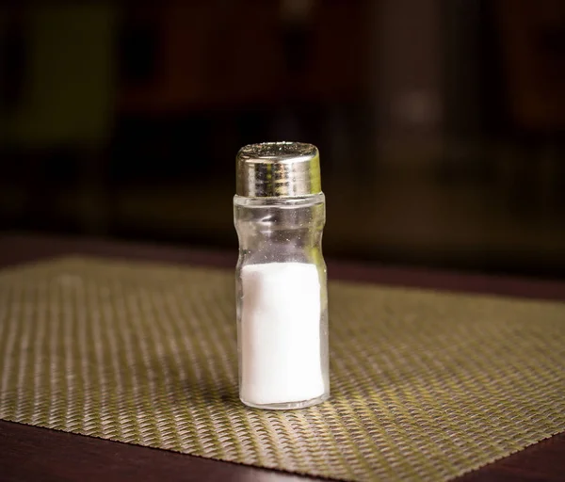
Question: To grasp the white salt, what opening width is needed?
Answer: approx. 1.2 inches

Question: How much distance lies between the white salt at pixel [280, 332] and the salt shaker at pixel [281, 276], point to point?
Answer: approx. 0.9 inches

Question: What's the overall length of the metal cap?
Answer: approx. 1.2 inches

